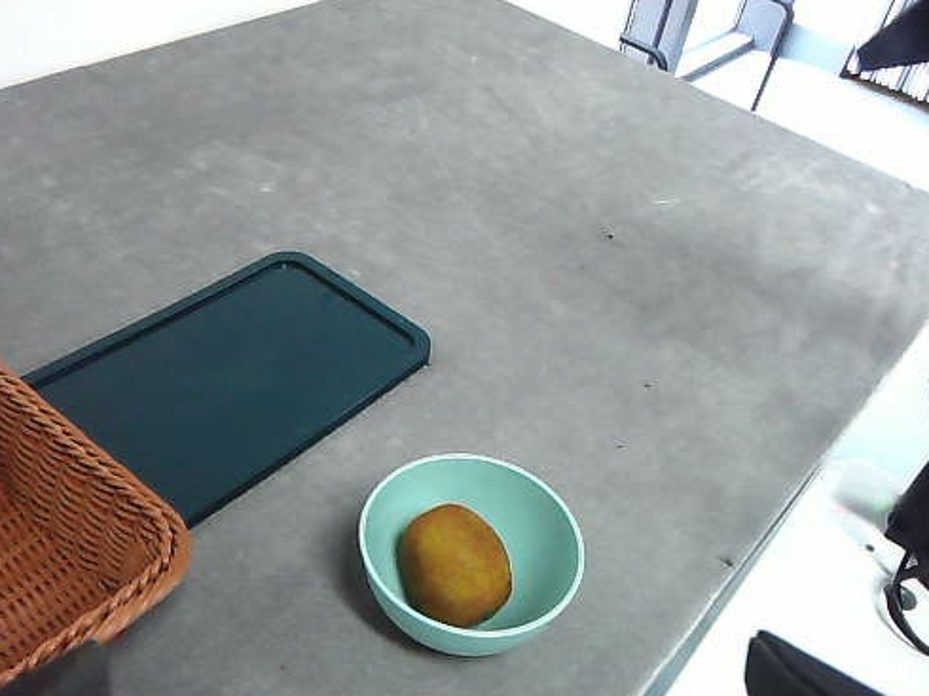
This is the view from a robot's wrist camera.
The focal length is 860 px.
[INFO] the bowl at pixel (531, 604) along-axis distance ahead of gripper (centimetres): 30.4
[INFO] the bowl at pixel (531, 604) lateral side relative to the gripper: right
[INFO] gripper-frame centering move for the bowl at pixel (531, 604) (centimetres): 5.3 right and 16.9 down
